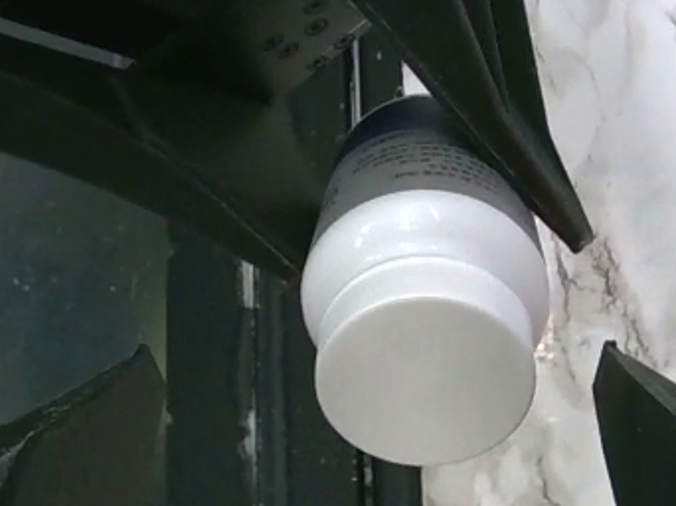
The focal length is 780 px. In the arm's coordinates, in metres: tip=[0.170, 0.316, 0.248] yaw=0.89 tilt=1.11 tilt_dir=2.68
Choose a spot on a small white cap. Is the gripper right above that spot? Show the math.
Small white cap: pixel (427, 342)
Spot straight below the gripper: (376, 371)
Offset right in the image ≈ 0.016 m
Offset up in the image ≈ 0.004 m
Image right, in the arm's axes = (cos(yaw), sin(yaw)) = (cos(0.89), sin(0.89)) = (0.629, 0.777)
Image up, in the arm's axes = (-sin(yaw), cos(yaw)) = (-0.777, 0.629)
Move = offset right × image right + offset up × image up = 0.016 × (0.629, 0.777) + 0.004 × (-0.777, 0.629) = (0.007, 0.015) m
Goal = tip + move = (0.170, 0.316) + (0.007, 0.015) = (0.177, 0.331) m
Distance to move = √(0.007² + 0.015²) = 0.017 m
Lined up (within 0.02 m)? 0.017 < 0.02, so yes
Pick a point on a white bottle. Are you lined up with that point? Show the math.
White bottle: pixel (427, 275)
Spot straight below the gripper: (376, 371)
Offset right in the image ≈ 0.017 m
Offset up in the image ≈ 0.015 m
Image right, in the arm's axes = (cos(yaw), sin(yaw)) = (cos(0.89), sin(0.89)) = (0.629, 0.777)
Image up, in the arm's axes = (-sin(yaw), cos(yaw)) = (-0.777, 0.629)
Move = offset right × image right + offset up × image up = 0.017 × (0.629, 0.777) + 0.015 × (-0.777, 0.629) = (-0.001, 0.023) m
Goal = tip + move = (0.170, 0.316) + (-0.001, 0.023) = (0.169, 0.339) m
Distance to move = √((-0.001)² + 0.023²) = 0.023 m
Lined up (within 0.02 m)? 0.023 ≥ 0.02, so no
